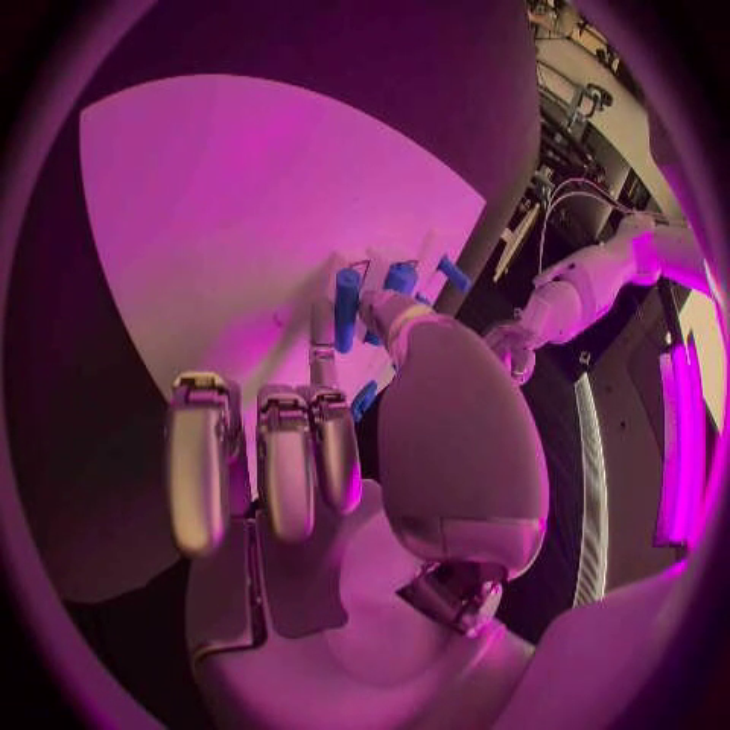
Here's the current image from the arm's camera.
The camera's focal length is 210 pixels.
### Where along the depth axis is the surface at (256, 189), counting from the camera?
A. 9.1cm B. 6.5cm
B.

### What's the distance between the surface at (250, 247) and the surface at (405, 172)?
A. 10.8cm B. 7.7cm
A.

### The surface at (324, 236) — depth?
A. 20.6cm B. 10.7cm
B.

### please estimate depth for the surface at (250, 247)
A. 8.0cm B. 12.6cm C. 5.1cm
A.

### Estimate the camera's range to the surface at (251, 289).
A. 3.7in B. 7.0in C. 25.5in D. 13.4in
A.

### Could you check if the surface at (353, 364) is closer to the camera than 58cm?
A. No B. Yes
B.

